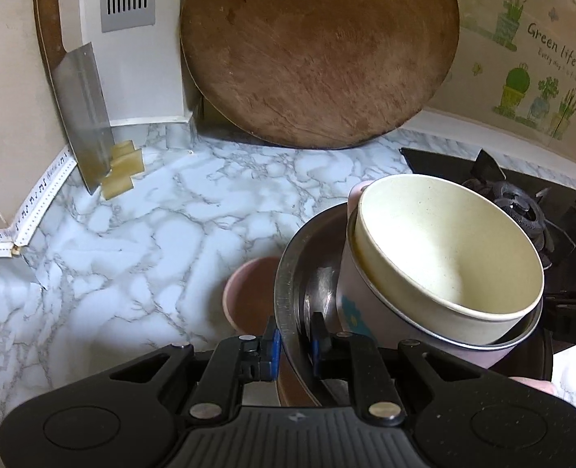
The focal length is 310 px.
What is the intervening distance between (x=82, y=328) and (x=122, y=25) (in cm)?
36.9

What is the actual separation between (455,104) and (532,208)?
0.28 meters

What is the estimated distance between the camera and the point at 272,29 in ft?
1.05

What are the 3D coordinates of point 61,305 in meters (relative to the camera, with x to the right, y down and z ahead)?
(-0.234, 0.070, 0.245)

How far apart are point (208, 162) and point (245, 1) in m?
0.23

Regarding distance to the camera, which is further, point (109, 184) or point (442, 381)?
point (109, 184)

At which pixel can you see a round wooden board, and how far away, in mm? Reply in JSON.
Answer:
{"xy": [320, 58], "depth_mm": 358}

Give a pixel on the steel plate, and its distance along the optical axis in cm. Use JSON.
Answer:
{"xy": [289, 277], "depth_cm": 14.6}

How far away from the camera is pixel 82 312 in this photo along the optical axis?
0.24m

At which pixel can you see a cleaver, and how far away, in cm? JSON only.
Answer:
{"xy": [81, 114], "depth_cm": 30.5}

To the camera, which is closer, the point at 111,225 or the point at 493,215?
the point at 493,215

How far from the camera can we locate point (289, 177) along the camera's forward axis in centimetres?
41.9

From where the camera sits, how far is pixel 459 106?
0.54 metres

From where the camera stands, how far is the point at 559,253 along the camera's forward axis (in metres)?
0.32

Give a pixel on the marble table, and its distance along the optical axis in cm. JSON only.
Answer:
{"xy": [144, 237], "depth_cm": 32.0}

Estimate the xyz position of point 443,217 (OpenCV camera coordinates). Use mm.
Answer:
(98, -11, 174)

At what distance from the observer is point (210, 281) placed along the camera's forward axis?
0.29 metres

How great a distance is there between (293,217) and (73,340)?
280 millimetres

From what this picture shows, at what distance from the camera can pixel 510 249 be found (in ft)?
0.50

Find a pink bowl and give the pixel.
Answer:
[349,302]

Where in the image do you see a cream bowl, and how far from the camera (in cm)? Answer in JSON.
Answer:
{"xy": [454, 253], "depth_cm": 17.4}

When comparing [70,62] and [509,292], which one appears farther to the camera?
[70,62]

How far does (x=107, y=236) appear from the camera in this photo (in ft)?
1.03
